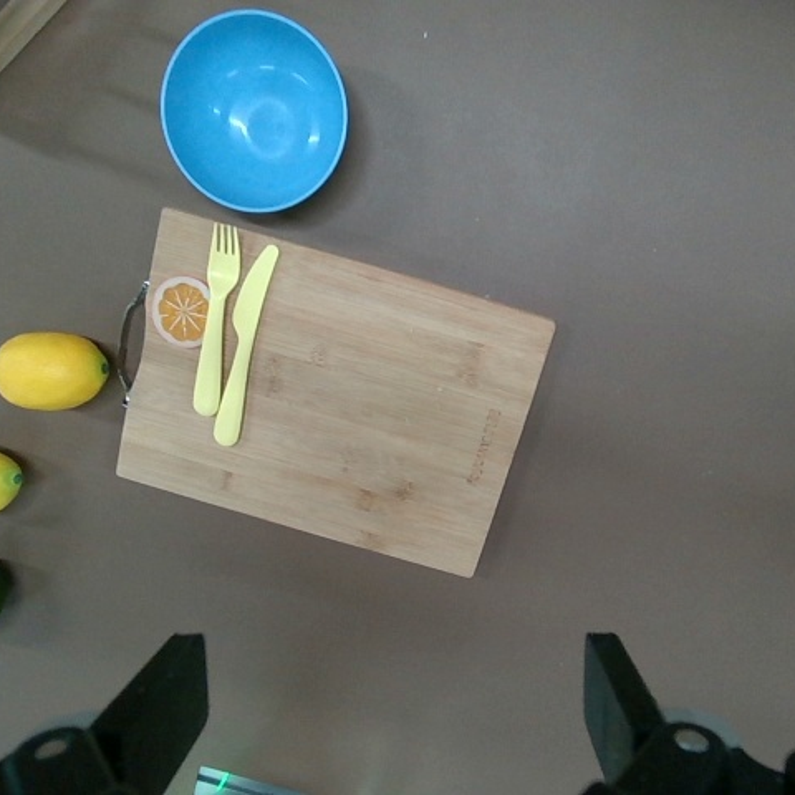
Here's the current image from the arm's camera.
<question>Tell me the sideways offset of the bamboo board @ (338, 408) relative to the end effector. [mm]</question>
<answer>Probably 74 millimetres to the left.</answer>
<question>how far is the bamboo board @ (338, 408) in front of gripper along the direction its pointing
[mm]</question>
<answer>Approximately 385 millimetres.</answer>
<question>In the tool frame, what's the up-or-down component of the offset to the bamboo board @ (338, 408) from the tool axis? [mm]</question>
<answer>Should be 26 millimetres up.</answer>
